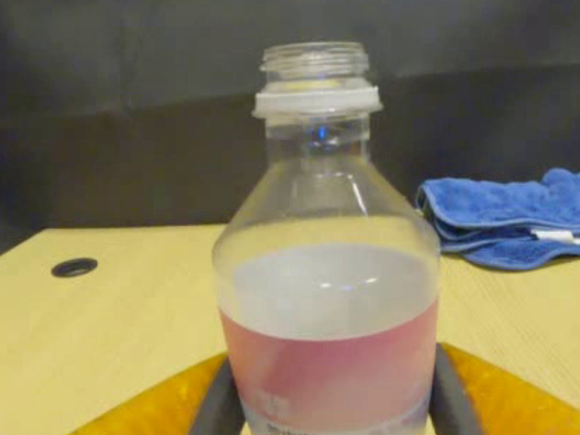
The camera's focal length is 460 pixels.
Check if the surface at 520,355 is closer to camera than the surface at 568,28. Yes
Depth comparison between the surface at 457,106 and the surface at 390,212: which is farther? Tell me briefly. The surface at 457,106 is further.
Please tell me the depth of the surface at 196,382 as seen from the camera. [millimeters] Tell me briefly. It's roughly 123 mm from the lens.
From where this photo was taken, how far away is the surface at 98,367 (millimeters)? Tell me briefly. 305 mm or so.
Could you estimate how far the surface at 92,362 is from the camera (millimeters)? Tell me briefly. That's 312 mm.
